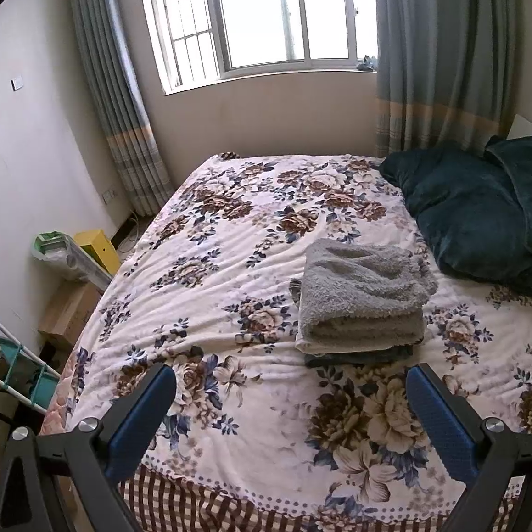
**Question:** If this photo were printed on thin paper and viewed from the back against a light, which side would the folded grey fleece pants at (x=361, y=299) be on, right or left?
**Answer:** left

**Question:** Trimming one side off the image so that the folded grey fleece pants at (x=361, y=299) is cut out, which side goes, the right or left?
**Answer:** right

